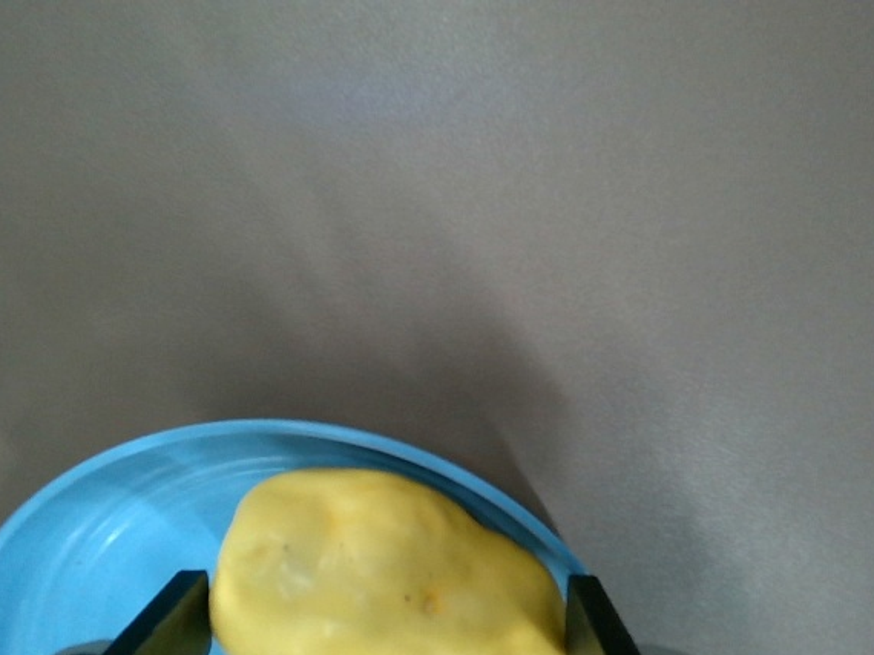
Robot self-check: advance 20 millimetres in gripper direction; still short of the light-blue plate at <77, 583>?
No
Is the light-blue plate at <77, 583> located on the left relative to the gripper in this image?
Yes
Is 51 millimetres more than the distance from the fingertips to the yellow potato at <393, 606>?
Yes
